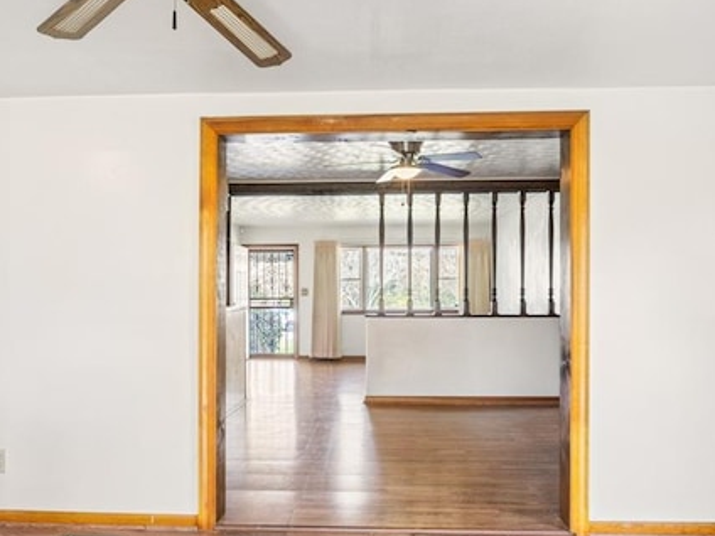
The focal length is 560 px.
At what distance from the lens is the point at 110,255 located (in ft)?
9.24

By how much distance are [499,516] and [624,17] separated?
7.79ft

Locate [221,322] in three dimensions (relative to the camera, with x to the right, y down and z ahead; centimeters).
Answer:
(-71, 29, 289)

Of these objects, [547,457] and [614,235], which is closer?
[614,235]

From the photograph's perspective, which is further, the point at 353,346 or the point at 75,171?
the point at 353,346

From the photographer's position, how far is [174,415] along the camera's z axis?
2.77 metres

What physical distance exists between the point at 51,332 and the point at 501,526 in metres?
2.50

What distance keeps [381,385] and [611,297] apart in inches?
143

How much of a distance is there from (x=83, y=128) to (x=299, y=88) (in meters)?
1.13

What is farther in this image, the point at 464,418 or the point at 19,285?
the point at 464,418

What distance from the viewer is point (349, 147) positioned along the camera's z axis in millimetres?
4885

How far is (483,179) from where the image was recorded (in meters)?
6.19

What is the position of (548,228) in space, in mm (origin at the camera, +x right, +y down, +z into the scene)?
(2157, -438, 6380)

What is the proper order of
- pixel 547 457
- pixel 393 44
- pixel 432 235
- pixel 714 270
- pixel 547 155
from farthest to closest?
pixel 432 235 > pixel 547 155 > pixel 547 457 > pixel 714 270 > pixel 393 44

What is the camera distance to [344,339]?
385 inches

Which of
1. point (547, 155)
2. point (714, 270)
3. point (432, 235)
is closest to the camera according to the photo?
point (714, 270)

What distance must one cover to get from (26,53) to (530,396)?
17.5ft

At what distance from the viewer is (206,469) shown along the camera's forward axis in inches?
108

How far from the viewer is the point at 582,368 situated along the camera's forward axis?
2726 mm

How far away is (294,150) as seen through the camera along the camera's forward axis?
500 cm

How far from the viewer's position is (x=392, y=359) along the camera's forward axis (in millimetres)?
6071

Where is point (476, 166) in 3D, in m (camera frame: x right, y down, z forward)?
(1.19, -1.01, 5.68)

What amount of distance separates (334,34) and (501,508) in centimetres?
253
